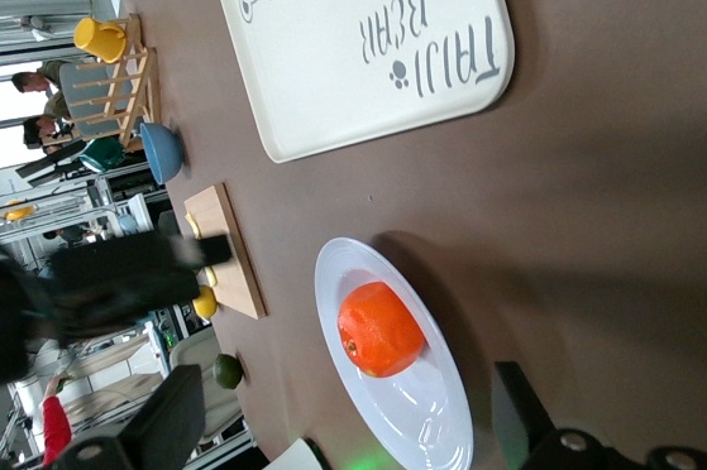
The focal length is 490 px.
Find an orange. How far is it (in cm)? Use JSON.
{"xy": [382, 335], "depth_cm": 37.3}
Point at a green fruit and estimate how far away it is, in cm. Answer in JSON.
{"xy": [228, 372], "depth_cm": 119.9}
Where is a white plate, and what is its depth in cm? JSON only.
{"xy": [416, 411], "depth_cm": 44.2}
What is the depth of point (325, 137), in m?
0.452
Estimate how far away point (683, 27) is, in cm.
18.7
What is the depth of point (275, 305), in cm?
77.9
